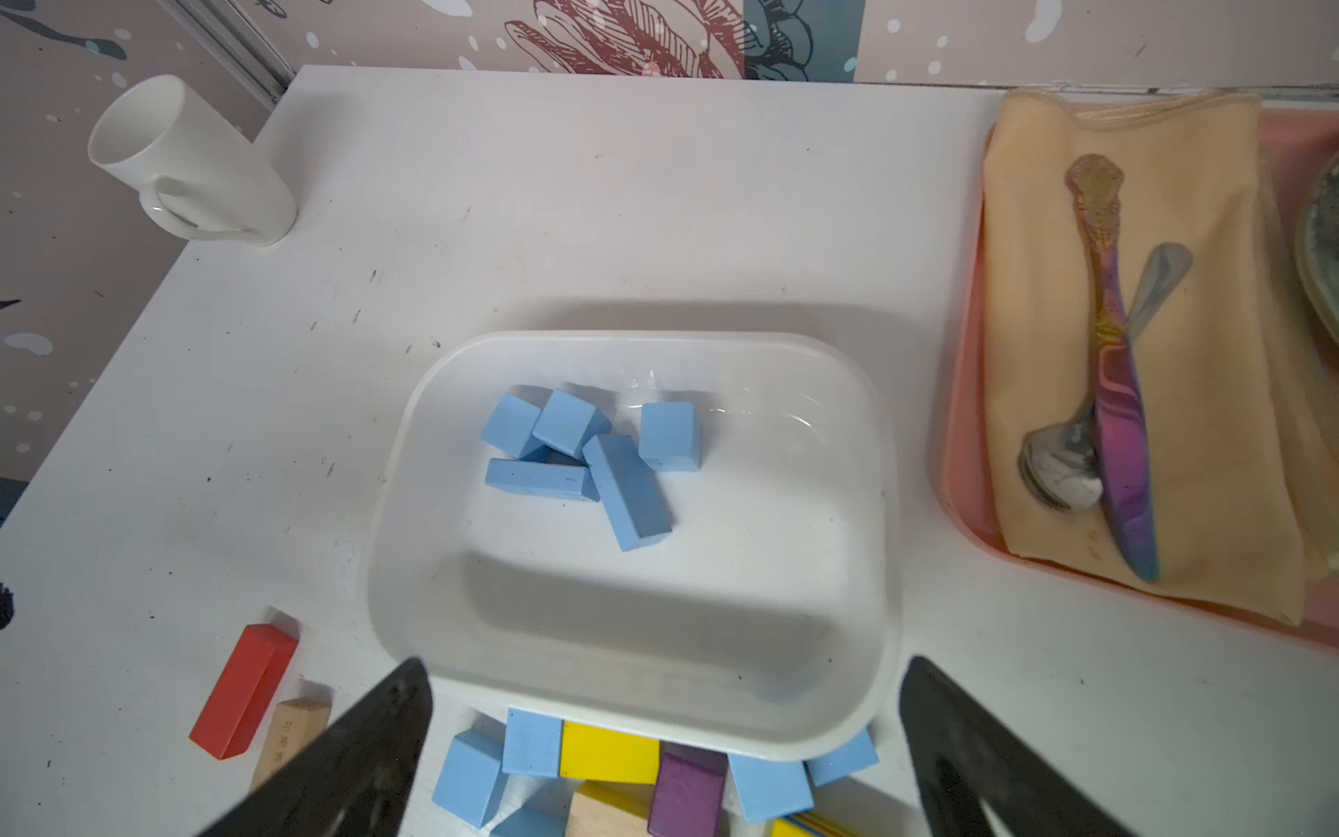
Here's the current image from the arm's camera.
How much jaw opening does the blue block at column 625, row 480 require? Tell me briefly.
I'd estimate 3.1 cm.

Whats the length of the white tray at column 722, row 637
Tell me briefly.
24.5 cm, roughly.

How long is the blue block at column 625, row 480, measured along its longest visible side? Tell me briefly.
Roughly 6.1 cm at its longest.

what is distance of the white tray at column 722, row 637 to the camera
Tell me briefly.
Its depth is about 24.5 cm.

